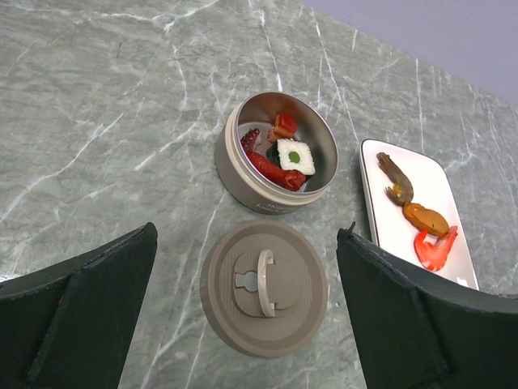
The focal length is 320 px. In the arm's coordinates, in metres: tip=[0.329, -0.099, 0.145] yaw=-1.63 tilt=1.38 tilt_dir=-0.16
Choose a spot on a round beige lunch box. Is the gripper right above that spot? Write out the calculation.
Round beige lunch box: at (254, 190)
Spot straight below the gripper: (177, 285)
Error right in the image ≈ 0.047 m
Error up in the image ≈ 0.077 m
Image right, in the arm's axes = (cos(yaw), sin(yaw)) = (cos(-1.63), sin(-1.63)) = (-0.059, -0.998)
Image up, in the arm's axes = (-sin(yaw), cos(yaw)) = (0.998, -0.059)
Move = error right · image right + error up · image up = 0.047 · (-0.059, -0.998) + 0.077 · (0.998, -0.059) = (0.074, -0.051) m
Goal = tip + move = (0.329, -0.099) + (0.074, -0.051) = (0.403, -0.150) m
Distance to move = √(0.074² + (-0.051)²) = 0.090 m
Lined up (within 0.02 m)? 0.090 ≥ 0.02, so no
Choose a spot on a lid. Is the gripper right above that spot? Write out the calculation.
Lid: at (263, 284)
Spot straight below the gripper: (177, 285)
Error right in the image ≈ 0.057 m
Error up in the image ≈ -0.001 m
Image right, in the arm's axes = (cos(yaw), sin(yaw)) = (cos(-1.63), sin(-1.63)) = (-0.059, -0.998)
Image up, in the arm's axes = (-sin(yaw), cos(yaw)) = (0.998, -0.059)
Move = error right · image right + error up · image up = 0.057 · (-0.059, -0.998) + (-0.001) · (0.998, -0.059) = (-0.004, -0.057) m
Goal = tip + move = (0.329, -0.099) + (-0.004, -0.057) = (0.325, -0.156) m
Distance to move = √((-0.004)² + (-0.057)²) = 0.057 m
Lined up (within 0.02 m)? 0.057 ≥ 0.02, so no
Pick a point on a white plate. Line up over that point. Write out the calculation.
White plate: at (392, 232)
Spot straight below the gripper: (177, 285)
Error right in the image ≈ 0.242 m
Error up in the image ≈ 0.082 m
Image right, in the arm's axes = (cos(yaw), sin(yaw)) = (cos(-1.63), sin(-1.63)) = (-0.059, -0.998)
Image up, in the arm's axes = (-sin(yaw), cos(yaw)) = (0.998, -0.059)
Move = error right · image right + error up · image up = 0.242 · (-0.059, -0.998) + 0.082 · (0.998, -0.059) = (0.068, -0.246) m
Goal = tip + move = (0.329, -0.099) + (0.068, -0.246) = (0.397, -0.345) m
Distance to move = √(0.068² + (-0.246)²) = 0.255 m
Already lined up (within 0.02 m)? 0.255 ≥ 0.02, so no
